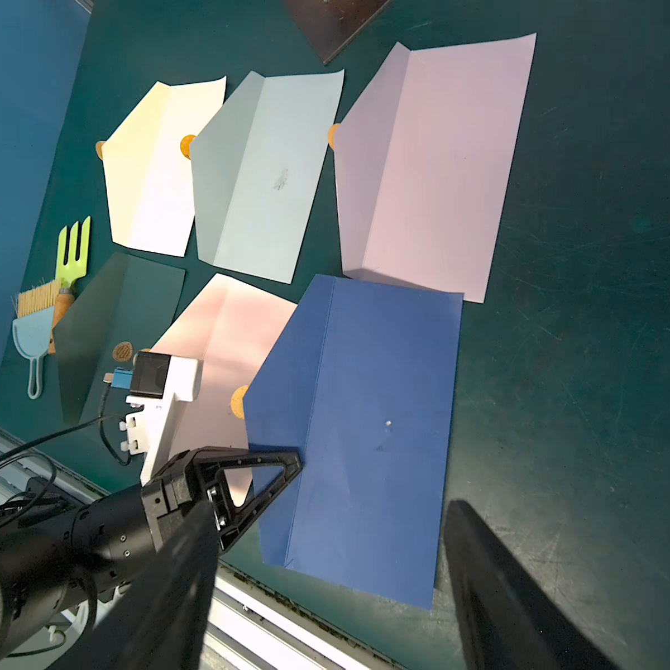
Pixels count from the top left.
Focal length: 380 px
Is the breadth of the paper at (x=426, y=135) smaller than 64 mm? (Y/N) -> N
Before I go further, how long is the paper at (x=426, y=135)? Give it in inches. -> 8.6
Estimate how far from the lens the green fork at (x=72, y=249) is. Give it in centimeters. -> 56.9
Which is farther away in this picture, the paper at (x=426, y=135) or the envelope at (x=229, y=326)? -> envelope
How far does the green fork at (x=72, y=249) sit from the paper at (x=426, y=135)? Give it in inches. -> 20.8
